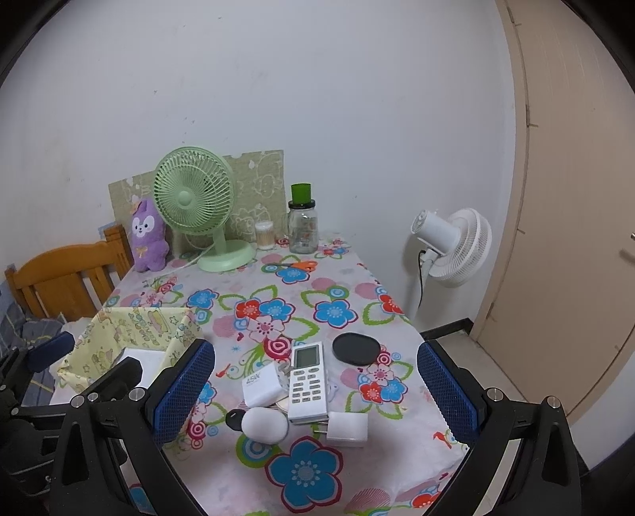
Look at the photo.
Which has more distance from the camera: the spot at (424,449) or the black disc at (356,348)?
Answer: The black disc at (356,348).
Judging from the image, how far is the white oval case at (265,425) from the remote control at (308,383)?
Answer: 7.4 centimeters.
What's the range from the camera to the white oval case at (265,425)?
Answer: 23.9 centimeters.
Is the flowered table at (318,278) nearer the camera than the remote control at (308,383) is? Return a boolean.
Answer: False
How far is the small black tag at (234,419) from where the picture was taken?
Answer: 25.9 centimeters.
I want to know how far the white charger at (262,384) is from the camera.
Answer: 27.5 centimeters.
